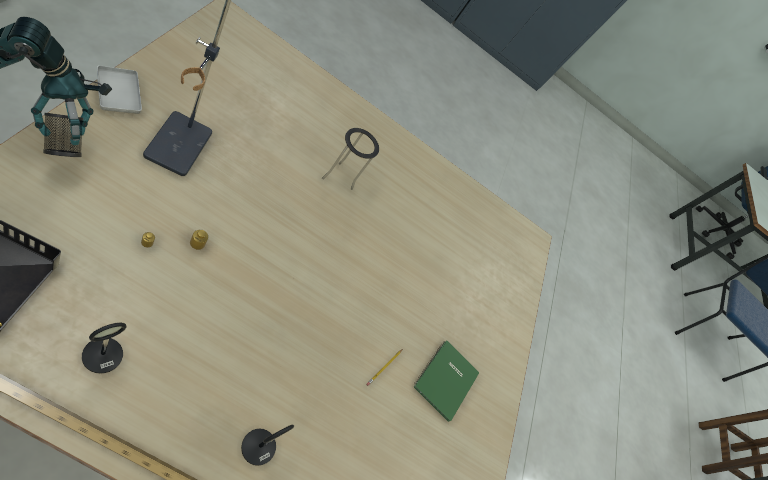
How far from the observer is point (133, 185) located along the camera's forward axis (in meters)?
1.44

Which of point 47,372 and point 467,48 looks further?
point 467,48

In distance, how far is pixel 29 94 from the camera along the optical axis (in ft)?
7.75

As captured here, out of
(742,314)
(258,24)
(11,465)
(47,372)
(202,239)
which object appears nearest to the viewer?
(47,372)

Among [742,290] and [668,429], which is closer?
[668,429]

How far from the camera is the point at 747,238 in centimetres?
531.7

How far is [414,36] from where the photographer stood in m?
4.17

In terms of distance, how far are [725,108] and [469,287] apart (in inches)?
165.31

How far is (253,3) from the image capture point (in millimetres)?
3421

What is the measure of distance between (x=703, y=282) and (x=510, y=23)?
272.6cm

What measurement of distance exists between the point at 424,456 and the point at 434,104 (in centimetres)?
287.5

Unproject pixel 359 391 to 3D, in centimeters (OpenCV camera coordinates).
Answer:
(-6.8, 42.3, 146.5)

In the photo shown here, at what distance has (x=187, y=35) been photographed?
1.82m

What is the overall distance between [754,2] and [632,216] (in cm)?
187.8

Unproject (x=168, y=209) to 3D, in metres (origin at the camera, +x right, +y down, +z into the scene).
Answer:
(-0.600, -0.085, 1.459)

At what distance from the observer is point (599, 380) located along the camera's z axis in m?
3.23

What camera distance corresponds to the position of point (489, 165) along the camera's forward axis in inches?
149.35

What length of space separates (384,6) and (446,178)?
8.631 feet

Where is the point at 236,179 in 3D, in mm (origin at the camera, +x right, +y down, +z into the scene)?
(-455, -187, 1618)

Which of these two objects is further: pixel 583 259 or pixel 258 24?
pixel 583 259

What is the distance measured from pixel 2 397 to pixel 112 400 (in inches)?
8.00

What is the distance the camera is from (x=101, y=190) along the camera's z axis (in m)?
1.39

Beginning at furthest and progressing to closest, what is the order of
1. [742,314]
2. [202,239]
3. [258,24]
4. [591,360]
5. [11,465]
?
1. [742,314]
2. [591,360]
3. [258,24]
4. [11,465]
5. [202,239]
